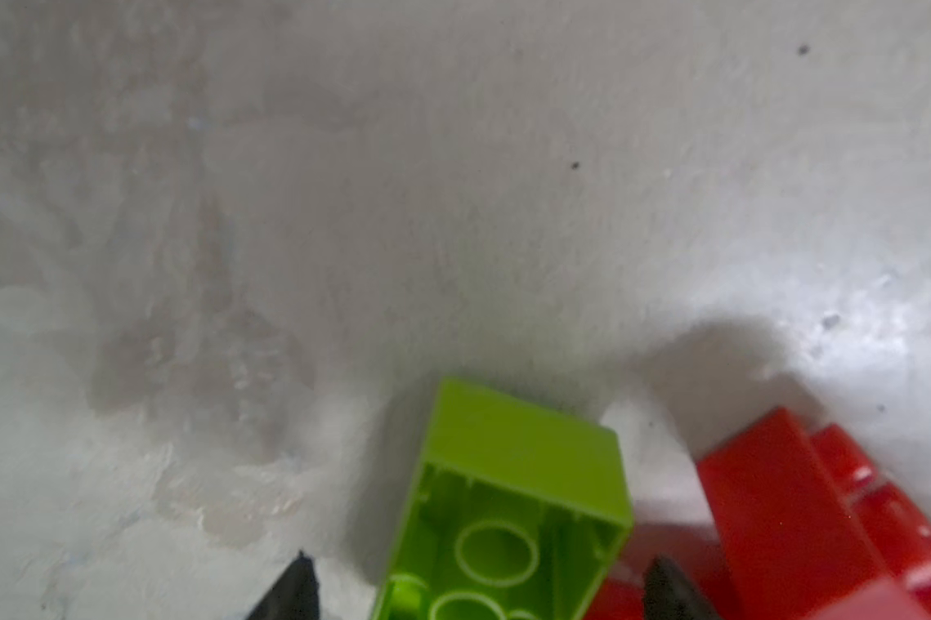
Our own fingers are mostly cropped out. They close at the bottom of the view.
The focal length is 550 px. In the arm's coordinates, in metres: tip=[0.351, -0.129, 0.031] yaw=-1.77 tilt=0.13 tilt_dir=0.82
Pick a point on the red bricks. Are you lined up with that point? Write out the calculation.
Red bricks: pixel (821, 559)
Going straight down, the gripper lands at: (475, 584)
Offset right in the picture ≈ 0.048 m
Offset up in the picture ≈ 0.022 m
Picture right, in the arm's axes = (cos(yaw), sin(yaw)) = (cos(-1.77), sin(-1.77)) = (-0.198, -0.980)
Picture up, in the arm's axes = (-sin(yaw), cos(yaw)) = (0.980, -0.198)
Move = offset right × picture right + offset up × picture up = 0.048 × (-0.198, -0.980) + 0.022 × (0.980, -0.198) = (0.012, -0.051) m
Target = tip + move = (0.351, -0.129) + (0.012, -0.051) = (0.363, -0.180) m
Length of the move = √(0.012² + (-0.051)²) = 0.052 m
Lined up (within 0.02 m)? 0.052 ≥ 0.02, so no
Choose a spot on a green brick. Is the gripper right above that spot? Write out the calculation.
Green brick: pixel (515, 464)
Going straight down, the gripper lands at: (475, 584)
Offset right in the picture ≈ 0.006 m
Offset up in the picture ≈ 0.027 m
Picture right, in the arm's axes = (cos(yaw), sin(yaw)) = (cos(-1.77), sin(-1.77)) = (-0.198, -0.980)
Picture up, in the arm's axes = (-sin(yaw), cos(yaw)) = (0.980, -0.198)
Move = offset right × picture right + offset up × picture up = 0.006 × (-0.198, -0.980) + 0.027 × (0.980, -0.198) = (0.025, -0.011) m
Target = tip + move = (0.351, -0.129) + (0.025, -0.011) = (0.376, -0.140) m
Length of the move = √(0.025² + (-0.011)²) = 0.027 m
Lined up (within 0.02 m)? 0.027 ≥ 0.02, so no
